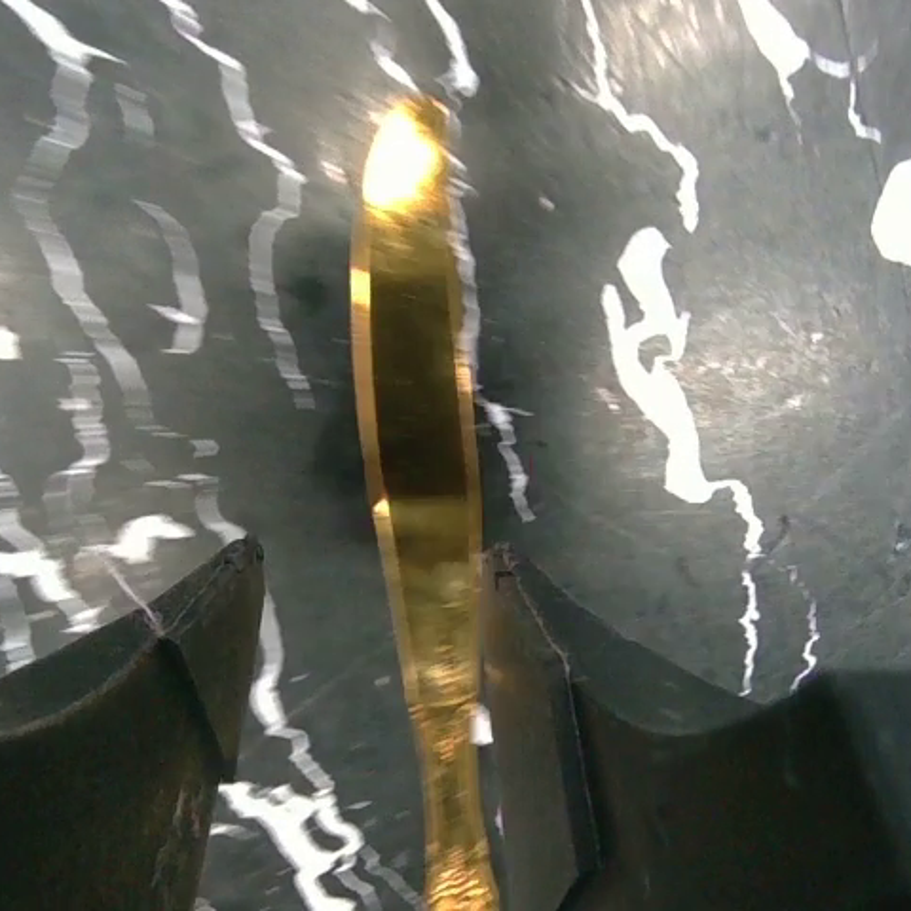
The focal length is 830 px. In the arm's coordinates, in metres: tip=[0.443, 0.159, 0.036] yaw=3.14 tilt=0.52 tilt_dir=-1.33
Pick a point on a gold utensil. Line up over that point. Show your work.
Gold utensil: at (410, 365)
Going straight down, the gripper lands at: (380, 522)
Error right in the image ≈ 0.006 m
Error up in the image ≈ 0.033 m
Image right, in the arm's axes = (cos(yaw), sin(yaw)) = (cos(3.14), sin(3.14)) = (-1.000, 0.002)
Image up, in the arm's axes = (-sin(yaw), cos(yaw)) = (-0.002, -1.000)
Move = error right × image right + error up × image up = 0.006 × (-1.000, 0.002) + 0.033 × (-0.002, -1.000) = (-0.006, -0.033) m
Target = tip + move = (0.443, 0.159) + (-0.006, -0.033) = (0.437, 0.126) m
Distance to move = √((-0.006)² + (-0.033)²) = 0.034 m
Lined up before moving (within 0.02 m)? 0.034 ≥ 0.02, so no
